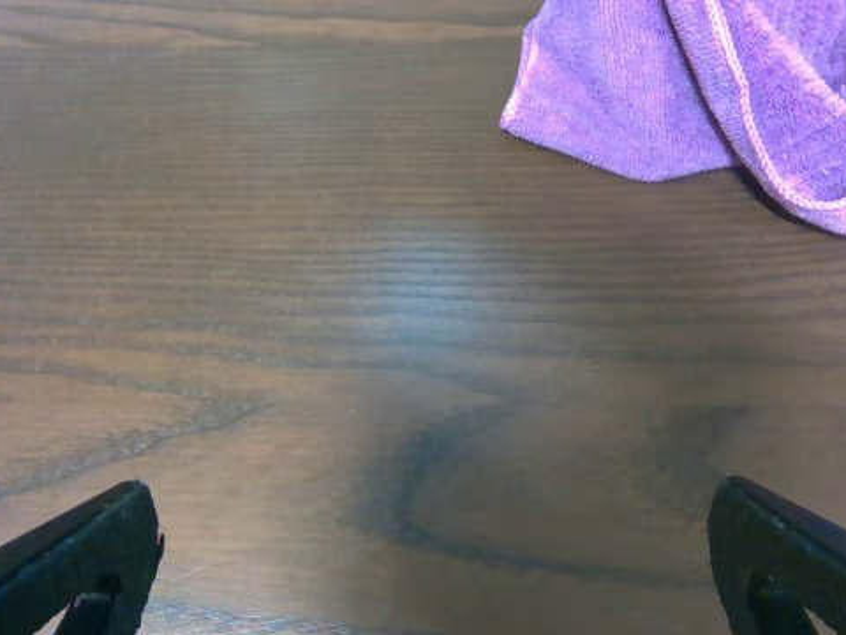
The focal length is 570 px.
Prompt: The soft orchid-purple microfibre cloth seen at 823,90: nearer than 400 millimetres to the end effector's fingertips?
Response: Yep.

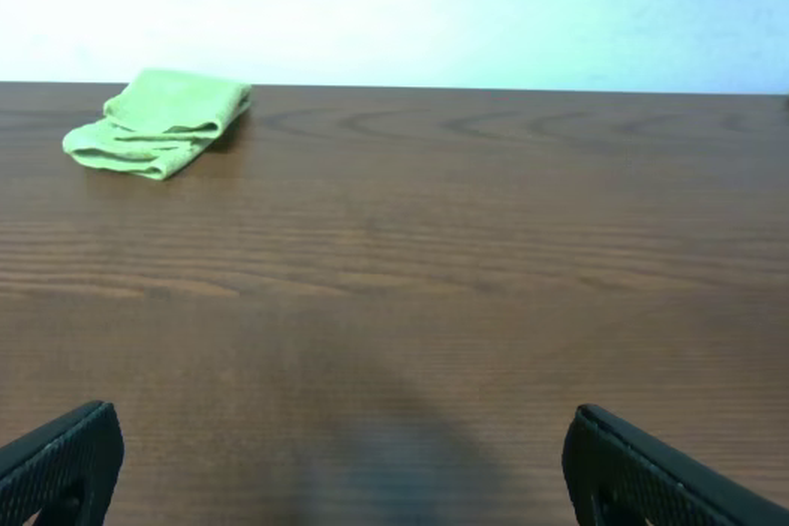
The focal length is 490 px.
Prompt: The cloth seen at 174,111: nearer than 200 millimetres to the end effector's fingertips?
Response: Nope.

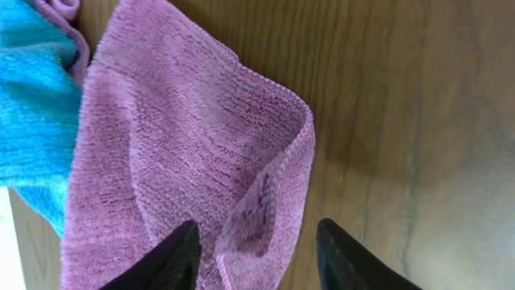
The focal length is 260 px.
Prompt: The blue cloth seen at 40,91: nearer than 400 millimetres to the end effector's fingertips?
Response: Yep.

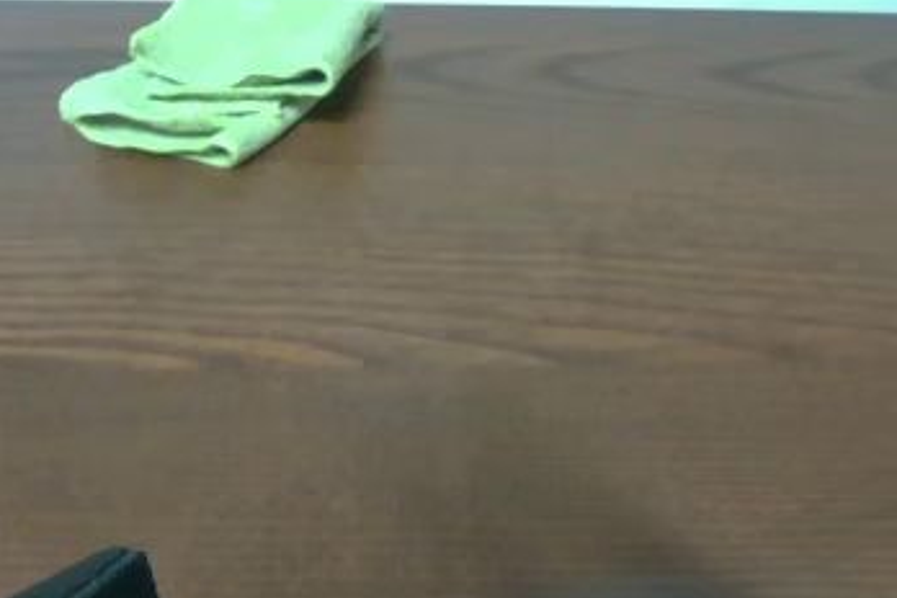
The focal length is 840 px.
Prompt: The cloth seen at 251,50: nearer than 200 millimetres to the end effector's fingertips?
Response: Nope.

